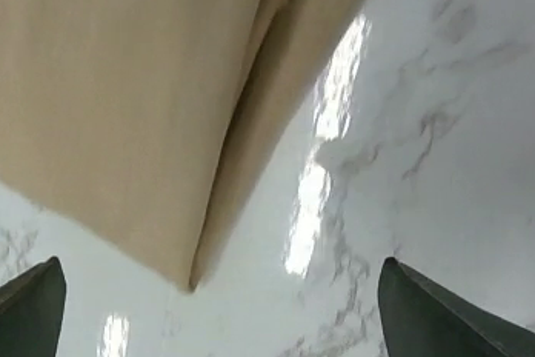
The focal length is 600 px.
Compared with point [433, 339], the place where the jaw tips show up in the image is higher.
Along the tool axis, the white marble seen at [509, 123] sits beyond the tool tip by 4.6 cm.
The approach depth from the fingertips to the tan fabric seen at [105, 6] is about 10.7 cm.
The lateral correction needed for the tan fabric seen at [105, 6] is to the left.
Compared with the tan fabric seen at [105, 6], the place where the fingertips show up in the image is lower.
